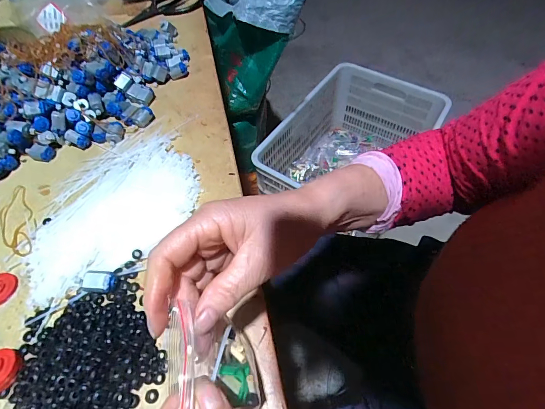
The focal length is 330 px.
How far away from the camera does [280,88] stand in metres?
1.61

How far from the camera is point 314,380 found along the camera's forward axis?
935 millimetres

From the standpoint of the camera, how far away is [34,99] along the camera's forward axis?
1.392 feet

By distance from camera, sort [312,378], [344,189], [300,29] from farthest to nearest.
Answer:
[300,29] > [312,378] > [344,189]

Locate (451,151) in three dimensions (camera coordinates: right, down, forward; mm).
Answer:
(177, -53, 329)

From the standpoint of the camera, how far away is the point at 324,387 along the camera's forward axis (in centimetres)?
92.1

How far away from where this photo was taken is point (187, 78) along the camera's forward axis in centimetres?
50.3

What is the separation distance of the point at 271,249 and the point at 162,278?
69 millimetres

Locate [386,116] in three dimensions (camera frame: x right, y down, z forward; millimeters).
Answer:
(445, -348, 1287)

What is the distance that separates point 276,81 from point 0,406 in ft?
4.95

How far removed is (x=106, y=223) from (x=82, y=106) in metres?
0.18

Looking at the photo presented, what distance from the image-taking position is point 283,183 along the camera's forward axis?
938 mm

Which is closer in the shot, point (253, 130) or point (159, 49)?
point (159, 49)

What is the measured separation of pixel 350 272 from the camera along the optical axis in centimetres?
50.3

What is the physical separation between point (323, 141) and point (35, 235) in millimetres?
1124

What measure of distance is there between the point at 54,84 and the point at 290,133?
769 millimetres

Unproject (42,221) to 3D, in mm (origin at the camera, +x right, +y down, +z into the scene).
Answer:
(-260, 18, 370)

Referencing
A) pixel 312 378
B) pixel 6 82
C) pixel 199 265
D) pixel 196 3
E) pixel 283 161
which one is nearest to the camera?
pixel 199 265

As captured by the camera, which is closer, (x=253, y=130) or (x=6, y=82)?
(x=6, y=82)

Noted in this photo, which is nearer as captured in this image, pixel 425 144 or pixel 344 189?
pixel 344 189

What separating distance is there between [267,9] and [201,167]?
46.9 cm

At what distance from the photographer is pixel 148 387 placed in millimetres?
279

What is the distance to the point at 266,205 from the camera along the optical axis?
8.86 inches
